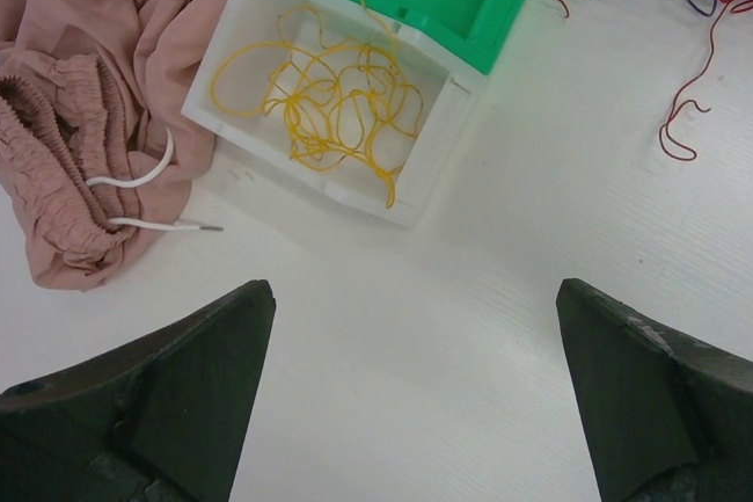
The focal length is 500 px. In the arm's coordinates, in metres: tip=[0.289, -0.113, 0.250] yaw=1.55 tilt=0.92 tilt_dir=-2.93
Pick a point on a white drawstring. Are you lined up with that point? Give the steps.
White drawstring: pixel (151, 176)
Where the gripper would land if lowered straight down: (510, 248)
Gap right in the picture ≈ -0.275 m
Gap up in the picture ≈ 0.058 m
Picture right, in the arm's axes = (cos(yaw), sin(yaw)) = (cos(1.55), sin(1.55)) = (0.021, 1.000)
Picture up, in the arm's axes = (-sin(yaw), cos(yaw)) = (-1.000, 0.021)
Move = gap right * picture right + gap up * picture up = -0.275 * (0.021, 1.000) + 0.058 * (-1.000, 0.021) = (-0.064, -0.274) m
New position = tip + move = (0.289, -0.113) + (-0.064, -0.274) = (0.225, -0.387) m
Distance to move = sqrt((-0.064)^2 + (-0.274)^2) = 0.281 m
Lined up (within 0.02 m)? 0.281 >= 0.02, so no
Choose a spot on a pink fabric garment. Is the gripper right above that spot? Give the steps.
Pink fabric garment: pixel (103, 12)
Where the gripper would land if lowered straight down: (510, 248)
Gap right in the picture ≈ -0.314 m
Gap up in the picture ≈ 0.193 m
Picture right, in the arm's axes = (cos(yaw), sin(yaw)) = (cos(1.55), sin(1.55)) = (0.021, 1.000)
Picture up, in the arm's axes = (-sin(yaw), cos(yaw)) = (-1.000, 0.021)
Move = gap right * picture right + gap up * picture up = -0.314 * (0.021, 1.000) + 0.193 * (-1.000, 0.021) = (-0.200, -0.310) m
New position = tip + move = (0.289, -0.113) + (-0.200, -0.310) = (0.089, -0.423) m
Distance to move = sqrt((-0.200)^2 + (-0.310)^2) = 0.369 m
Lined up (within 0.02 m)? 0.369 >= 0.02, so no
